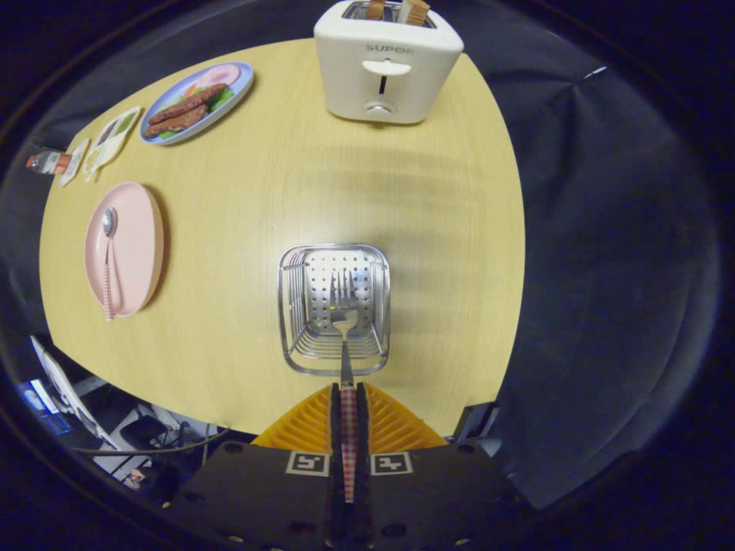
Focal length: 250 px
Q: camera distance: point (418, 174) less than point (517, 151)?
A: yes
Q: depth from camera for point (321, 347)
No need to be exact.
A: 26 cm
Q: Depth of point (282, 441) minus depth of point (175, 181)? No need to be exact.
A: -17 cm
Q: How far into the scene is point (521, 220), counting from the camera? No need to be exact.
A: 28 cm
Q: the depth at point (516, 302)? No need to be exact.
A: 29 cm
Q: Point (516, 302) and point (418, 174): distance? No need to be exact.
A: 23 cm
